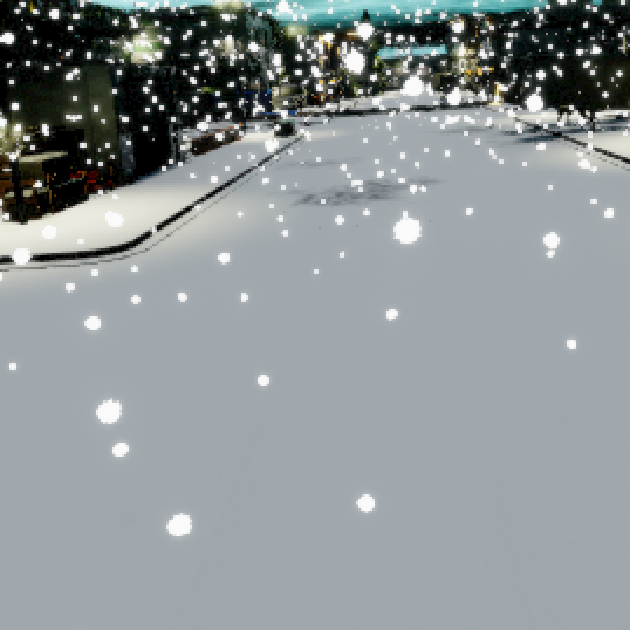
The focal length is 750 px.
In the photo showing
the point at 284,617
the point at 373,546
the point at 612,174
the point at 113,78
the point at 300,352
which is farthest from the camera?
the point at 113,78

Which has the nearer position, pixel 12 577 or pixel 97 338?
pixel 12 577

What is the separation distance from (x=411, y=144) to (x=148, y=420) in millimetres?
34864

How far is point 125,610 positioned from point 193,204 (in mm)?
19556

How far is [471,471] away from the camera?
7.55m

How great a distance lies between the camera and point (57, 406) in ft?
33.7

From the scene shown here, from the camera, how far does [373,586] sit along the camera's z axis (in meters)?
6.14

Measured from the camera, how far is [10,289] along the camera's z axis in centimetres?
1670

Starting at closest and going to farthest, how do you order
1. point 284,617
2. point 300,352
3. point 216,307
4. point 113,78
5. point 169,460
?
point 284,617
point 169,460
point 300,352
point 216,307
point 113,78

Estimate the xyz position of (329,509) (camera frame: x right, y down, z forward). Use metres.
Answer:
(0.16, 1.74, 7.23)

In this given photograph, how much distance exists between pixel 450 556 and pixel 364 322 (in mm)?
6212

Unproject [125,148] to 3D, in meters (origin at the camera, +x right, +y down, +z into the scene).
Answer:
(-7.71, -6.94, 30.91)

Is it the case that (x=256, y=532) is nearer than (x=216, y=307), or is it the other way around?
(x=256, y=532)

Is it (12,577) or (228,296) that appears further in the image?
(228,296)

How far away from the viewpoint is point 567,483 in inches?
282

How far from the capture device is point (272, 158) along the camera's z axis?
39336 mm

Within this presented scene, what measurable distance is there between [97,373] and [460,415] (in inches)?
213

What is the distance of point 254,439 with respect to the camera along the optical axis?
8.76 metres

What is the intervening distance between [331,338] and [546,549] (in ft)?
19.2

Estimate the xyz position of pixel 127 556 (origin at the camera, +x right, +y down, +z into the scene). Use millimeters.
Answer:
(-1567, 2007, 6956)

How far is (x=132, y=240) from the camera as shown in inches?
764

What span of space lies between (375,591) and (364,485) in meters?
1.53

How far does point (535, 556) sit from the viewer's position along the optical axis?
6.24 meters
